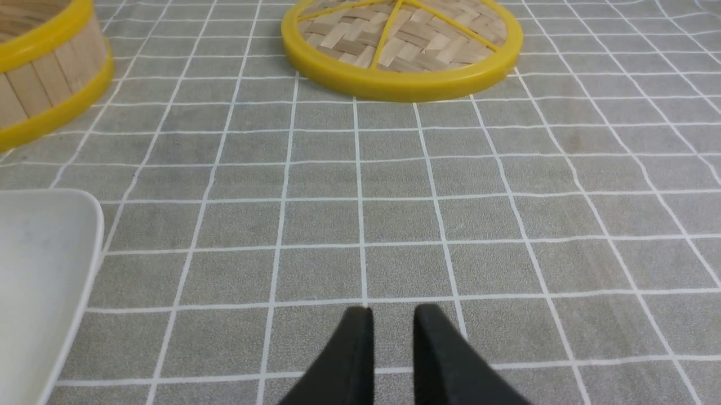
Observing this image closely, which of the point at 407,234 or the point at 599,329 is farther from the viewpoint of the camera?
the point at 407,234

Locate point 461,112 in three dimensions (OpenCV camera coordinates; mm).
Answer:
(70, -77, 397)

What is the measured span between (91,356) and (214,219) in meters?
0.100

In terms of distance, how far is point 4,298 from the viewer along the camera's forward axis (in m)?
0.255

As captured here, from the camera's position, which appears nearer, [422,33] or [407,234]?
[407,234]

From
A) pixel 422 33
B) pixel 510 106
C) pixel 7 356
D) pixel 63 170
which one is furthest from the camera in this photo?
pixel 422 33

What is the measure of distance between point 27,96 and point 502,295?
34.0cm

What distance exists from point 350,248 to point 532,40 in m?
0.318

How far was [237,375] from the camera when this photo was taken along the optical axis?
0.764ft

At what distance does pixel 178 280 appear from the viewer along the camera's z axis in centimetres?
27.3

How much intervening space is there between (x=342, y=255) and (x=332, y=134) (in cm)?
12.0

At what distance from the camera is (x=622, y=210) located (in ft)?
1.028

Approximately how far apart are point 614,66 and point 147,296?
1.358 feet

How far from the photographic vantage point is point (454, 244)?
294mm

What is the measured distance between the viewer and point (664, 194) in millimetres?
325

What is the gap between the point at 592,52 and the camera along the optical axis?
471 millimetres

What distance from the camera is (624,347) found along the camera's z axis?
0.244 meters

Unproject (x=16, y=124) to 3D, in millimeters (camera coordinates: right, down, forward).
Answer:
(-246, -61, 355)

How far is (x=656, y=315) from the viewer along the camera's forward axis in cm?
25.7

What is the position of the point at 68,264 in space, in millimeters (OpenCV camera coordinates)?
(-157, 27, 266)

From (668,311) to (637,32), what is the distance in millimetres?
349

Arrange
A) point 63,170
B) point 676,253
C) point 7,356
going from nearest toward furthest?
point 7,356
point 676,253
point 63,170

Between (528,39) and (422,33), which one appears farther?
(528,39)
